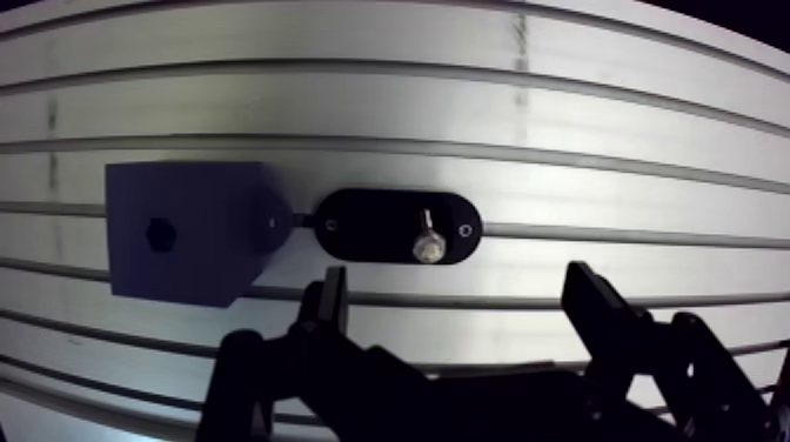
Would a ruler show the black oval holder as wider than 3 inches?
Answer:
no
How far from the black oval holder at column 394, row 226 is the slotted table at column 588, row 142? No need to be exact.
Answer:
6 inches
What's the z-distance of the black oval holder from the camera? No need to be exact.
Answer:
11 inches
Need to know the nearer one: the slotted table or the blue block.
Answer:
the blue block
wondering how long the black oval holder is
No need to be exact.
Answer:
4 inches
